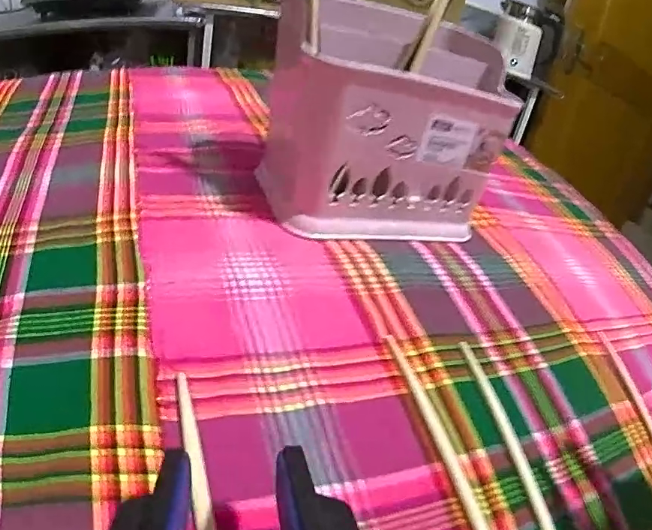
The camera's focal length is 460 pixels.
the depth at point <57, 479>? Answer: About 0.127m
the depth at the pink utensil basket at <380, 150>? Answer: About 0.261m
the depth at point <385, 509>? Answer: About 0.154m
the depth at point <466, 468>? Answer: About 0.177m
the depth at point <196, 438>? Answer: About 0.156m
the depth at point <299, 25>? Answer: About 0.238m
